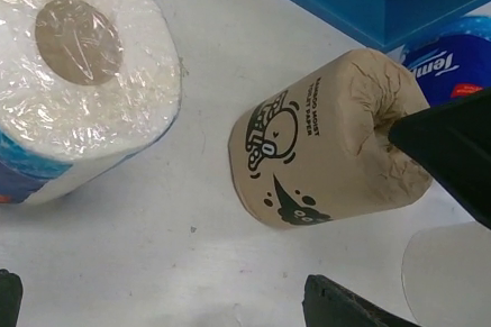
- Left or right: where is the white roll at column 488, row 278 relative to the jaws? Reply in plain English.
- The white roll at column 488, row 278 lies to the gripper's right.
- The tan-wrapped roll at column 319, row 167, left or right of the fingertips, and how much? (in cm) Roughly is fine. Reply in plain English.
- The lateral move that lines the hand up with the tan-wrapped roll at column 319, row 167 is 10 centimetres to the right.
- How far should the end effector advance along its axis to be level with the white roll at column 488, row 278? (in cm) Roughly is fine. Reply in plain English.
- The axial distance from the jaws to the white roll at column 488, row 278 is 15 centimetres.
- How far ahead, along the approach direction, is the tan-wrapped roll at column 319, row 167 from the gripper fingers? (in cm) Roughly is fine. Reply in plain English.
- Projected onto the approach axis, the distance from the fingertips to the tan-wrapped roll at column 319, row 167 comes to 15 centimetres.
